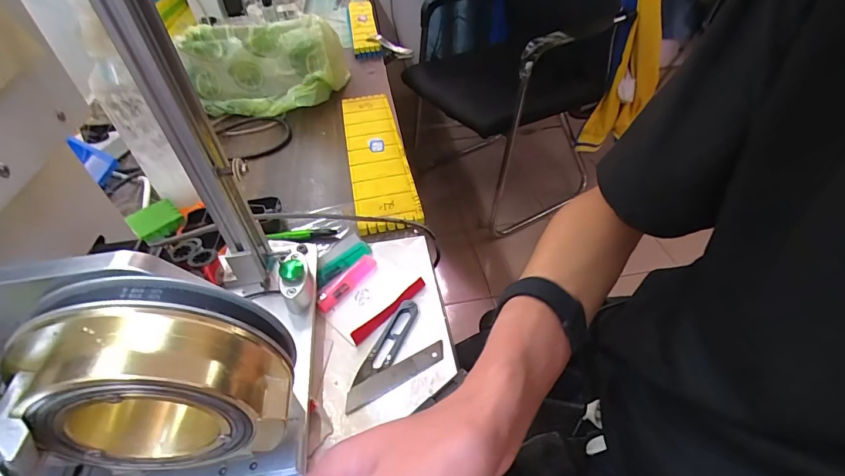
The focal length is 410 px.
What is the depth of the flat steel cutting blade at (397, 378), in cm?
35.7
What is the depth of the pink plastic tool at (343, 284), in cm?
43.5
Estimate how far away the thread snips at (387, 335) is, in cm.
37.6
